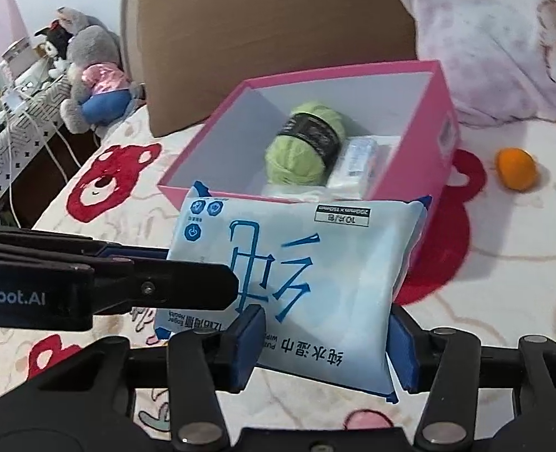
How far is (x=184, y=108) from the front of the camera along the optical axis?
2.500 ft

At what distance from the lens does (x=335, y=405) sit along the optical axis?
0.312 metres

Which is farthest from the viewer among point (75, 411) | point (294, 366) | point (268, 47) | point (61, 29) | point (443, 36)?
point (61, 29)

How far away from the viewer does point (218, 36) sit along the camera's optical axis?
2.173 ft

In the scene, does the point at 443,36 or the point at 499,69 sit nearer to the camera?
the point at 499,69

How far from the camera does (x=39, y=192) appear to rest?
1242 mm

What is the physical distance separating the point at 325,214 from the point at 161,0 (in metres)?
0.773

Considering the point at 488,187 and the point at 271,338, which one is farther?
the point at 488,187

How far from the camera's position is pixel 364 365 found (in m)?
0.127

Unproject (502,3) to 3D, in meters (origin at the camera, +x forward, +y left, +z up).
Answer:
(0.367, -0.247, 0.253)

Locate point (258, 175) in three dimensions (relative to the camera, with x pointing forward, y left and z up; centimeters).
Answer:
(58.5, 2.8, 7.1)

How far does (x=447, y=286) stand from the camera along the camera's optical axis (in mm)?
340

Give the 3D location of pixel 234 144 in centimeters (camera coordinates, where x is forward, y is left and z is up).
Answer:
(56.0, 6.0, 11.2)

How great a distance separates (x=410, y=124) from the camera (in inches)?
13.01

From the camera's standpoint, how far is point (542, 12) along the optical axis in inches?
13.05

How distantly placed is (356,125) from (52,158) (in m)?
1.148

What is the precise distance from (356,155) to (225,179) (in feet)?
0.601

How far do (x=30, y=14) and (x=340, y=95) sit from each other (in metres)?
1.677

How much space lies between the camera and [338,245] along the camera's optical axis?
0.146 meters

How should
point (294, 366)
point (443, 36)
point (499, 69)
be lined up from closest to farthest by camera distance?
1. point (294, 366)
2. point (499, 69)
3. point (443, 36)

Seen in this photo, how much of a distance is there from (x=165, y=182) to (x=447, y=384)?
18.06 inches

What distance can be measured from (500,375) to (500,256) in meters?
0.291
